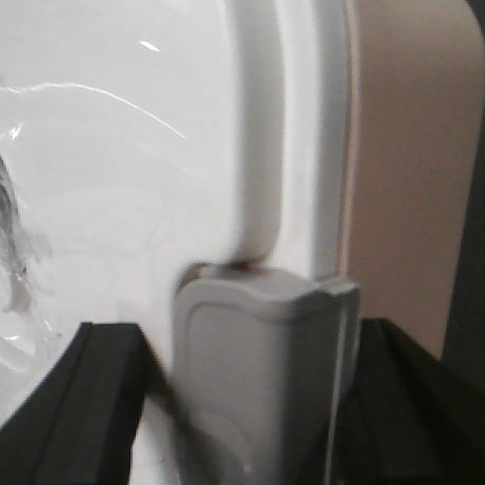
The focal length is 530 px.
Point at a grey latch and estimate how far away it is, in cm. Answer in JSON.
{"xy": [266, 336], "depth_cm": 8.0}
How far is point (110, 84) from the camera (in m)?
0.10
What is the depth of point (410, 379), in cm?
8.8
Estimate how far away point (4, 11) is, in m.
0.11
